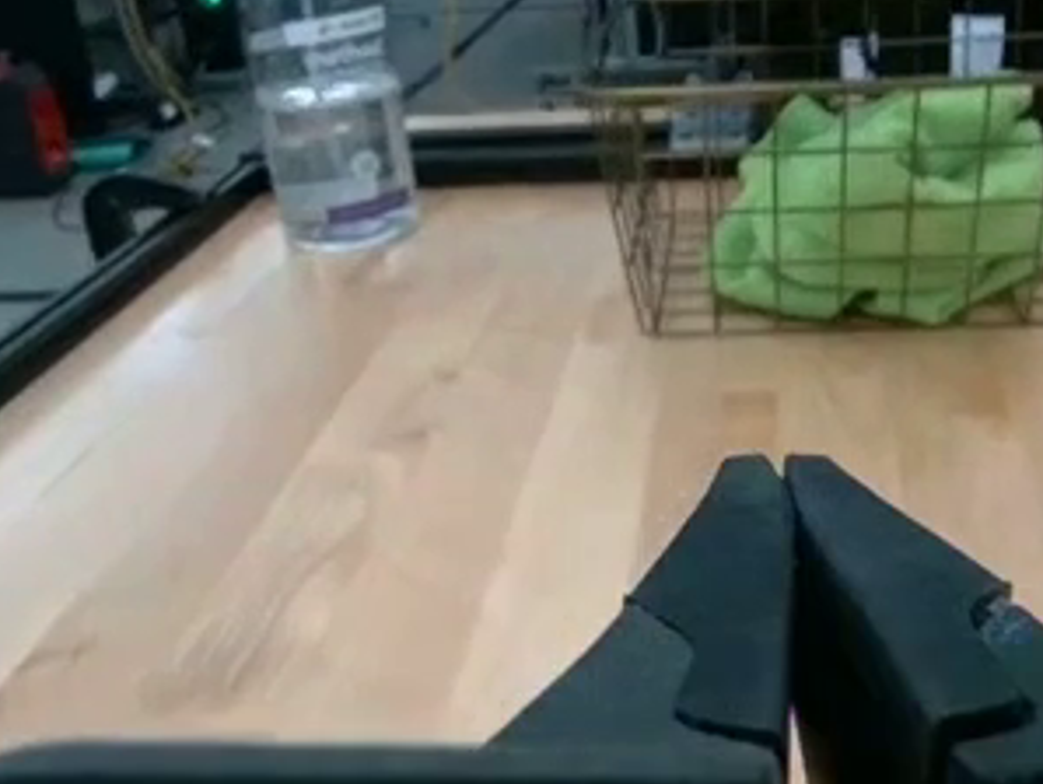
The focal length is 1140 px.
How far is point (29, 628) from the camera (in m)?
0.373
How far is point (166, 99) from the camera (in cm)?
447.7
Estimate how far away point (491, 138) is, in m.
0.809
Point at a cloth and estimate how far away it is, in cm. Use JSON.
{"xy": [883, 222], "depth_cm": 50.6}
